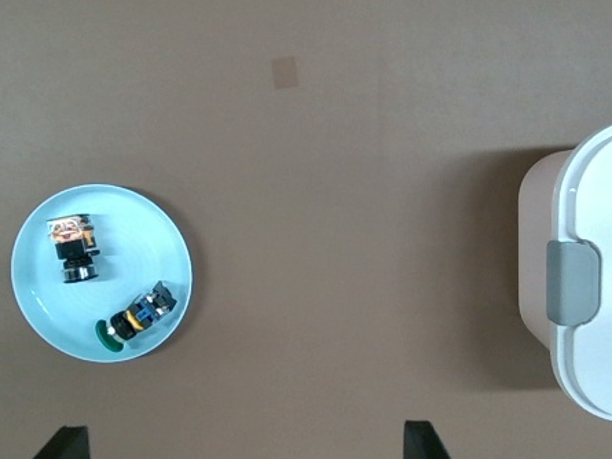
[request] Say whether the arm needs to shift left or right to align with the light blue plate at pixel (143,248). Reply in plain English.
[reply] From what I can see, left.
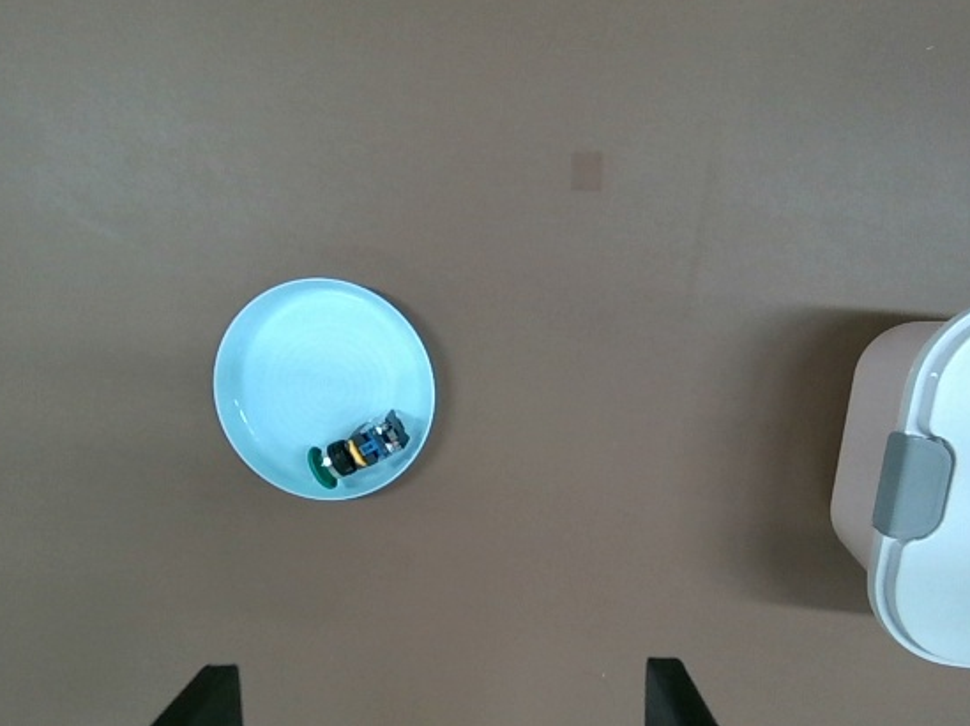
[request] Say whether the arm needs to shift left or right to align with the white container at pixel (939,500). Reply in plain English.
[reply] From what I can see, right.
